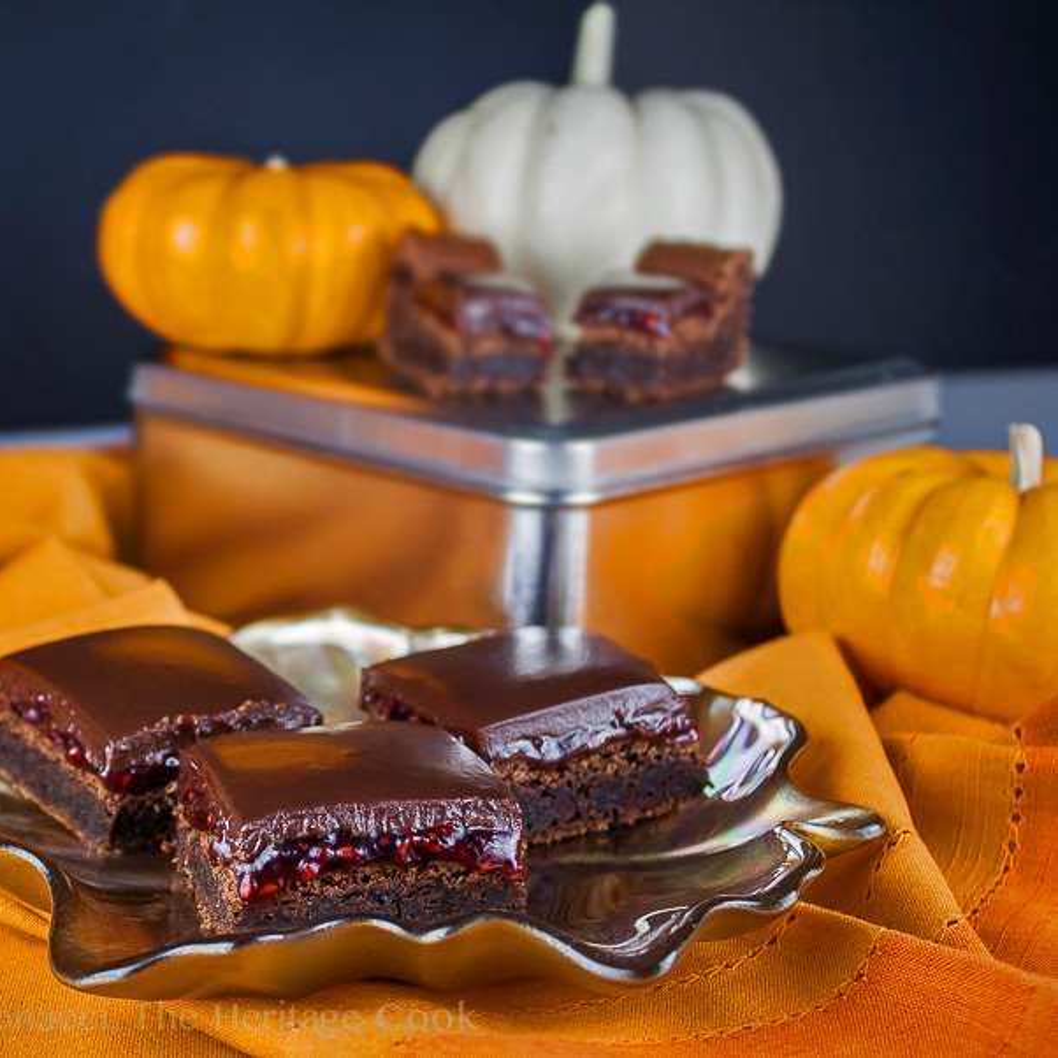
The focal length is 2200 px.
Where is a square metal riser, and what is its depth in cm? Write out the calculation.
Pixel: (464, 543)
Edges: (143, 517), (770, 575)
Size in the image = √((770 − 143)² + (575 − 517)²) = 630 px
True size ≈ 13.6 cm
Depth = focal length × true size ÷ size in the image = 2200 × 13.6 ÷ 630 = 47.5 cm
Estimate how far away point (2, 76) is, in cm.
60.4
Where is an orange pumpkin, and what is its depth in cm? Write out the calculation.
Pixel: (257, 250)
Edges: (99, 253), (440, 225)
Size in the image = √((440 − 99)² + (253 − 225)²) = 342 px
True size ≈ 8.2 cm
Depth = focal length × true size ÷ size in the image = 2200 × 8.2 ÷ 342 = 52.7 cm
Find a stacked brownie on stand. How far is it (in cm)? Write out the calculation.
Pixel: (665, 324)
Edges: (572, 380), (753, 271)
Size in the image = √((753 − 572)² + (380 − 271)²) = 211 px
True size ≈ 4.7 cm
Depth = focal length × true size ÷ size in the image = 2200 × 4.7 ÷ 211 = 49.0 cm
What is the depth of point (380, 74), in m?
0.67
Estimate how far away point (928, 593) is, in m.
0.43
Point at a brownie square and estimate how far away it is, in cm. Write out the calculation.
Pixel: (347, 828)
Edges: (178, 821), (519, 832)
Size in the image = √((519 − 178)² + (832 − 821)²) = 341 px
True size ≈ 5.5 cm
Depth = focal length × true size ÷ size in the image = 2200 × 5.5 ÷ 341 = 35.5 cm
